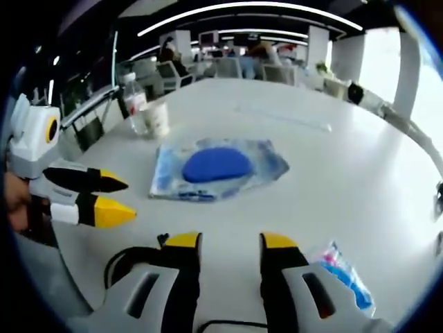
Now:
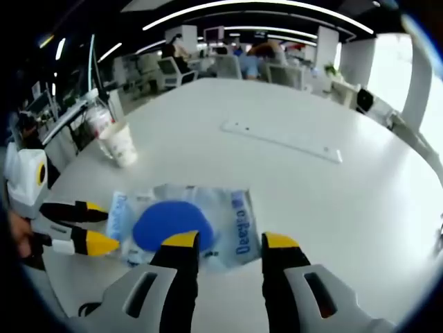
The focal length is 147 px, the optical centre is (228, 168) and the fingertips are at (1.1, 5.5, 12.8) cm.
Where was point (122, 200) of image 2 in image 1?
[168, 152]
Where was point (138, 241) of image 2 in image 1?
[189, 176]
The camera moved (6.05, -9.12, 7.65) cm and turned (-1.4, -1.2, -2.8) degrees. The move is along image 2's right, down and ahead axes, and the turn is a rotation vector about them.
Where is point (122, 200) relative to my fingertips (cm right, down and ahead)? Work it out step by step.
In image 1: (168, 152)
Lens distortion: too large to triangulate
Depth by eye ≈ 18.1 cm
Right of the camera ≈ -16.6 cm
Down from the camera ≈ 5.0 cm
From the fingertips = (right, down, depth) - fingertips = (-16.6, 5.0, 18.1) - (1.1, 5.5, 12.8) = (-17.7, -0.5, 5.3) cm
Between the fingers? no
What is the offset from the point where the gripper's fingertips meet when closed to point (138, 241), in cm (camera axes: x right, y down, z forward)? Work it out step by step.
In image 1: (189, 176)
Lens distortion: too large to triangulate
Depth by eye ≈ 14.7 cm
Right of the camera ≈ -11.6 cm
Down from the camera ≈ 9.4 cm
From the fingertips = (right, down, depth) - fingertips = (-11.6, 9.4, 14.7) - (1.1, 5.5, 12.8) = (-12.7, 3.9, 1.9) cm
Between the fingers? no
